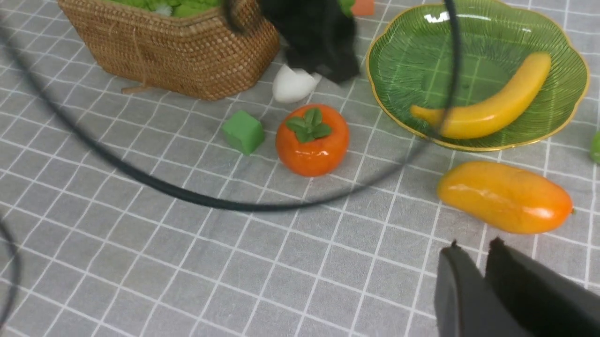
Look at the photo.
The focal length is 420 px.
From this vantage point, how far off is the mango at pixel x=506, y=196?
1: 10 cm
2: 40 cm
3: 5 cm
4: 20 cm
2
Range to point x=269, y=178?
1: 35 cm
2: 73 cm
3: 106 cm
4: 50 cm
4
What's the depth to point x=290, y=208?
1: 23 cm
2: 11 cm
3: 48 cm
3
ok so point x=418, y=50 and point x=398, y=151, which one is further away from the camera in this shot
1: point x=398, y=151
2: point x=418, y=50
2
At what distance from the camera does point x=558, y=175 appear?
1: 14 cm
2: 25 cm
3: 46 cm
4: 84 cm
3
Distance of point x=59, y=123 from the lens?
1: 28 cm
2: 59 cm
3: 126 cm
2
I'd like the distance from the camera to point x=142, y=102.
1: 33 cm
2: 60 cm
2
